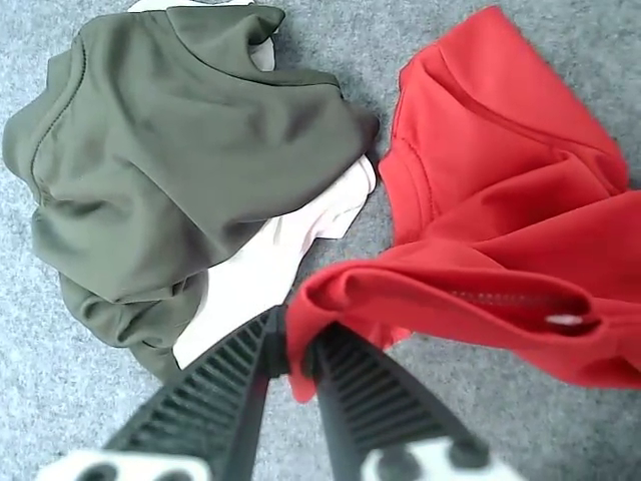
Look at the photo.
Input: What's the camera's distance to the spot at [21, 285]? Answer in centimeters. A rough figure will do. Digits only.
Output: 34
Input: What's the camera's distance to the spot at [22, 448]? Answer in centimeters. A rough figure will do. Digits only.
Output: 32
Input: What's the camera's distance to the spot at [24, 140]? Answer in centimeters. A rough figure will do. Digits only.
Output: 25
